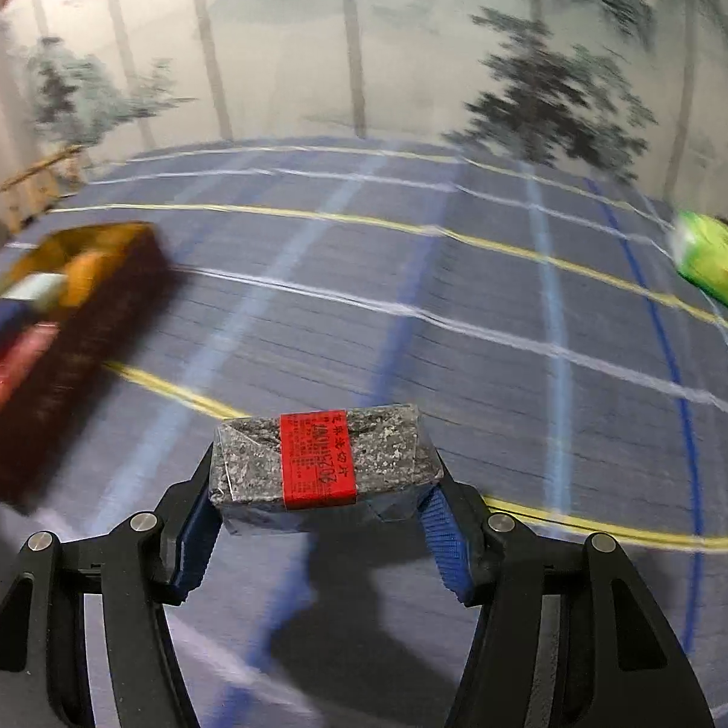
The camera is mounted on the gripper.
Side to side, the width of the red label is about 1.8 centimeters.
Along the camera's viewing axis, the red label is 9.8 centimeters out.
